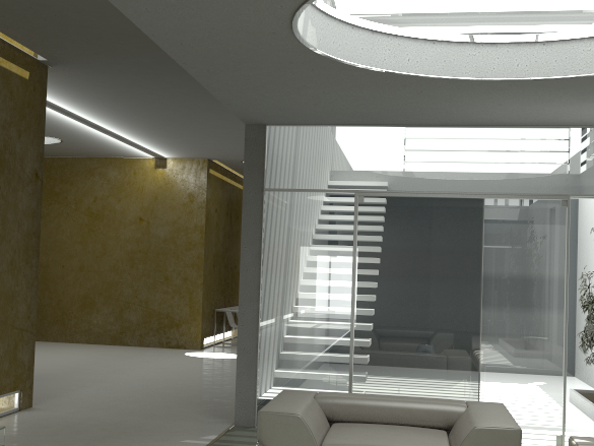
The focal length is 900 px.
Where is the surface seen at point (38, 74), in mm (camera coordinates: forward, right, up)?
(8435, -2459, 1408)

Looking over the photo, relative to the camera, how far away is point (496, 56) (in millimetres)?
6026

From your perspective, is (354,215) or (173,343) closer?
(354,215)

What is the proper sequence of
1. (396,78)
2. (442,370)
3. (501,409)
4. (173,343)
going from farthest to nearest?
1. (173,343)
2. (442,370)
3. (396,78)
4. (501,409)

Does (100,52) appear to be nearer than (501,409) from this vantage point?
No

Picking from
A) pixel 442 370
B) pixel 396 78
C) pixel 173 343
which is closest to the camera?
pixel 396 78

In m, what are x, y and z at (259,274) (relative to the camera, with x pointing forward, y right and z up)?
(8.03, -0.34, -0.46)

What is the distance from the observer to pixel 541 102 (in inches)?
267

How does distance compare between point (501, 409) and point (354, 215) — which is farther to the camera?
point (354, 215)

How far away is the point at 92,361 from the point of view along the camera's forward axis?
505 inches

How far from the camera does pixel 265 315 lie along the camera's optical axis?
8000mm

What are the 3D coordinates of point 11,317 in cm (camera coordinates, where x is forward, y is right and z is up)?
(799, -258, -85)

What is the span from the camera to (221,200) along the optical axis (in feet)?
54.8

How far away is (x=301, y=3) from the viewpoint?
446 centimetres

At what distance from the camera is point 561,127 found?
7.77m

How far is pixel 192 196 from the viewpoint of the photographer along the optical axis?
15.5m

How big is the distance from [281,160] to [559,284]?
260 cm

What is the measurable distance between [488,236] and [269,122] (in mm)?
2135

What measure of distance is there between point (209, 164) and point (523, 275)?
28.8 ft

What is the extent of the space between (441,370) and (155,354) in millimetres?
7481

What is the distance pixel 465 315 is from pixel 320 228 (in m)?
1.45

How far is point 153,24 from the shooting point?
4.90 meters

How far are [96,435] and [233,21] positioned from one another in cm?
391
